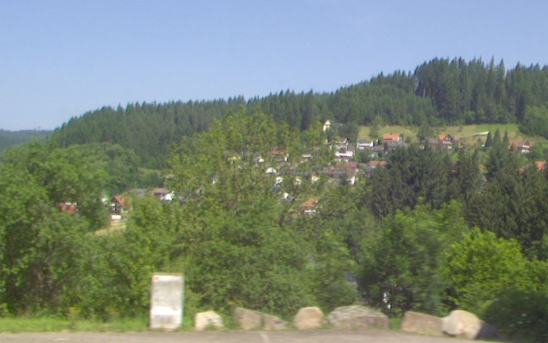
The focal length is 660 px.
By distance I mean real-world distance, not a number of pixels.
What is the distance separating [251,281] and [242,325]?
12.3m

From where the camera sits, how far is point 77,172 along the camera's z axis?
21.2 m

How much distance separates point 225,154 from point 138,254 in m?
9.49

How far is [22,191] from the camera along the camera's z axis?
20320 millimetres

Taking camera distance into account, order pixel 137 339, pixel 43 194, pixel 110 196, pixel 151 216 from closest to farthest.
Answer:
1. pixel 137 339
2. pixel 43 194
3. pixel 110 196
4. pixel 151 216

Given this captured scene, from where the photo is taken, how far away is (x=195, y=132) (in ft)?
123

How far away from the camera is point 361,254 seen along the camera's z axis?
3875 cm

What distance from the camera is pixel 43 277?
22.7 m

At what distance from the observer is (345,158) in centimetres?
3717

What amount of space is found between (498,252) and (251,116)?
14.2 metres

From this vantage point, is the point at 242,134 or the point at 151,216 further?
the point at 242,134

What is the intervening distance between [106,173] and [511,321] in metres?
14.3

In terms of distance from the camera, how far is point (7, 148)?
74.5ft

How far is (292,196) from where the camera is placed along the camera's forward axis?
36.2 meters

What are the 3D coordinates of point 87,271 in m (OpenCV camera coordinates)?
(-6.03, 3.19, 22.35)

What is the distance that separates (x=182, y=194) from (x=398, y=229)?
11741 mm

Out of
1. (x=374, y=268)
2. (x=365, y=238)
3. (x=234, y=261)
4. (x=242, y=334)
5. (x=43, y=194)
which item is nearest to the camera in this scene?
(x=242, y=334)

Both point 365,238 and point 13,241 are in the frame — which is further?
point 365,238

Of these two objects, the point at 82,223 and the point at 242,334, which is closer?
the point at 242,334

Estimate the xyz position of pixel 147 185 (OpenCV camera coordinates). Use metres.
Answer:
(-4.72, 0.55, 26.00)

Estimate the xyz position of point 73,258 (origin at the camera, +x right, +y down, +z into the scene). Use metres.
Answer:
(-6.30, 2.69, 21.79)

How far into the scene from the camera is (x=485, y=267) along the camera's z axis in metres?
27.8

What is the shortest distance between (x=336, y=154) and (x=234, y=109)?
7911 millimetres
